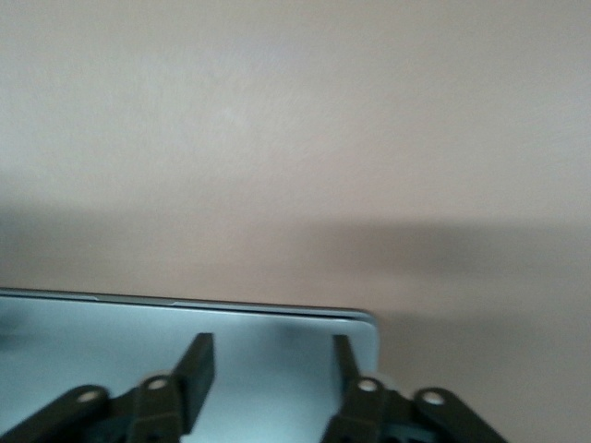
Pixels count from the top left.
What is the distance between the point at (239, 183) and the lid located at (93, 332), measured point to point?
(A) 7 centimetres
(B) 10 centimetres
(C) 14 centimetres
(C)
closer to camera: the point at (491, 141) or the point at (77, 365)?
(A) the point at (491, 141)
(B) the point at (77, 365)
(A)
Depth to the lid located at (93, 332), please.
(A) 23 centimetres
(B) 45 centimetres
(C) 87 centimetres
(A)
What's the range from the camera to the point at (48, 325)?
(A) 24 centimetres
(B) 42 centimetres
(A)
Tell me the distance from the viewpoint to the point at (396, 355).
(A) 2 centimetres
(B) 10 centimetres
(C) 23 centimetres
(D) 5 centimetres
(C)
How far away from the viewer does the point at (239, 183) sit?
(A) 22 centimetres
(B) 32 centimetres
(A)
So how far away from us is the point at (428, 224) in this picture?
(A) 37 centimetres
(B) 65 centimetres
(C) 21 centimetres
(C)
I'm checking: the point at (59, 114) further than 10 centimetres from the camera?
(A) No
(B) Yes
(B)
